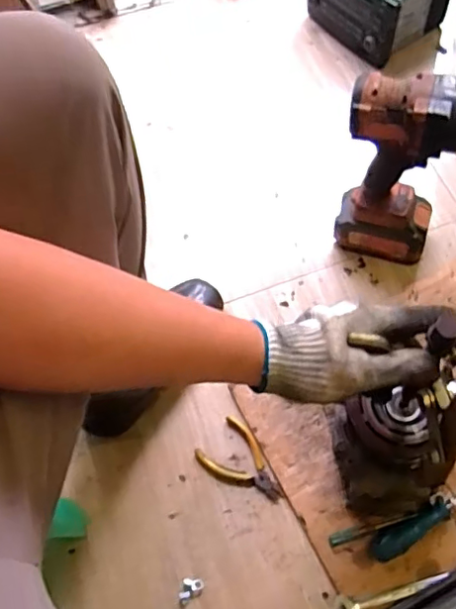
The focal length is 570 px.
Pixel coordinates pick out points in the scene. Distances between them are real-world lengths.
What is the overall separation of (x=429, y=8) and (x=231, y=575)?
1001mm

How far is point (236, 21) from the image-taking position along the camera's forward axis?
1121mm

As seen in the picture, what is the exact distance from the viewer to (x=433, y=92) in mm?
592

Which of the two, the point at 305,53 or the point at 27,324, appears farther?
the point at 305,53

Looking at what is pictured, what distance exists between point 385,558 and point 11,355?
1.574 ft

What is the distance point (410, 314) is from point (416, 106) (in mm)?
268

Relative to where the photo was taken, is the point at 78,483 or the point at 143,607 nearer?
the point at 143,607

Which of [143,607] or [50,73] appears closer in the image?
[50,73]

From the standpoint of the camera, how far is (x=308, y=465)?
69.8 cm

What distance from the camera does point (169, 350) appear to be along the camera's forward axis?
1.240 ft

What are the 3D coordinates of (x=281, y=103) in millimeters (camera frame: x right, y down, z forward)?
(99, -364, 1036)

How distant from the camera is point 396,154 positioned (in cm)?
67.2

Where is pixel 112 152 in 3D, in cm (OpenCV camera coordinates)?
(-8.0, -10.7, 41.1)

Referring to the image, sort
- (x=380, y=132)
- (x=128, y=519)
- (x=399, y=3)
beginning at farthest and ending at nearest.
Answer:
1. (x=399, y=3)
2. (x=128, y=519)
3. (x=380, y=132)

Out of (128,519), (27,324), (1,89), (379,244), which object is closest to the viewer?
(27,324)

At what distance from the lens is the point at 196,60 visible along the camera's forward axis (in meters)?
1.073

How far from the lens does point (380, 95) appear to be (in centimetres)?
60.7

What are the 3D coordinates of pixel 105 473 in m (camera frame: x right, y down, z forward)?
(-0.152, 0.212, 0.735)

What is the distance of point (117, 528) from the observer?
69.9 centimetres

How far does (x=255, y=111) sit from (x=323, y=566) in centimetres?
75.5

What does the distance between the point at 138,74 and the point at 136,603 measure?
0.869 m

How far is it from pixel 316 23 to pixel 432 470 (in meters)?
0.903

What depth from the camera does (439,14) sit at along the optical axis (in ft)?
3.437
